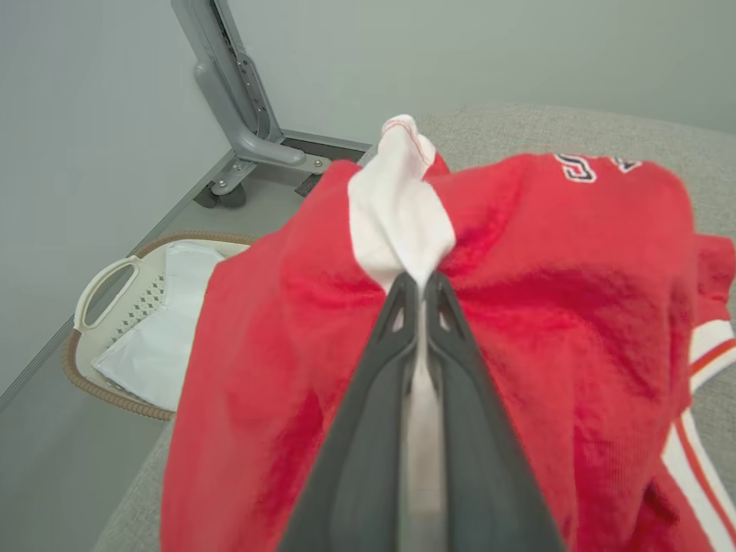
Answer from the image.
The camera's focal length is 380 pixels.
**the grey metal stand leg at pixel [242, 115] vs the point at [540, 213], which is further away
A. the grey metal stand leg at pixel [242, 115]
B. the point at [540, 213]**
A.

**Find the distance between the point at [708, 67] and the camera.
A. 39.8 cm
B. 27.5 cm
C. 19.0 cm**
A.

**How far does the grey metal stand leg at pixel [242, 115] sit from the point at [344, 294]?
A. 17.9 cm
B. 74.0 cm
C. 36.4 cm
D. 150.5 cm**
B.

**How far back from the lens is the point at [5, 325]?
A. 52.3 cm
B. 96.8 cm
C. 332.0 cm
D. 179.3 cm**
A.

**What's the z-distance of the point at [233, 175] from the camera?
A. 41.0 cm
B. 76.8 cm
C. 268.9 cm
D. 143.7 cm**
B.

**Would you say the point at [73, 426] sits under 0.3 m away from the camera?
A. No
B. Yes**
A.

